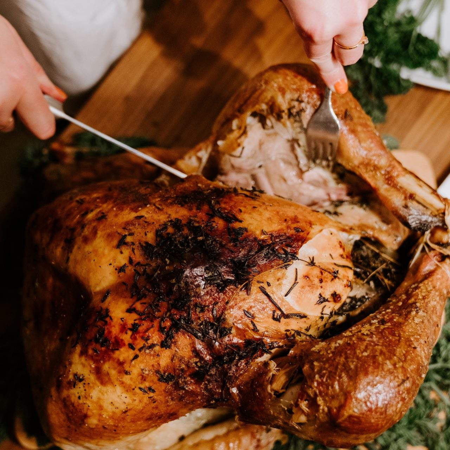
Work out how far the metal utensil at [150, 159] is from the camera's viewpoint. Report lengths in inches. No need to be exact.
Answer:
20 inches
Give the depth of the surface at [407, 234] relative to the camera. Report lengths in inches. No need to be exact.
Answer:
20 inches
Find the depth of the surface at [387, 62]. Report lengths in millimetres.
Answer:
599 millimetres
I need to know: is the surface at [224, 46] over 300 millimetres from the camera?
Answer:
yes
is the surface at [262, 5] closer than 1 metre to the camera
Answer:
yes
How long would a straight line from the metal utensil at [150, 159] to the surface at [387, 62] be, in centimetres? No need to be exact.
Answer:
25 centimetres
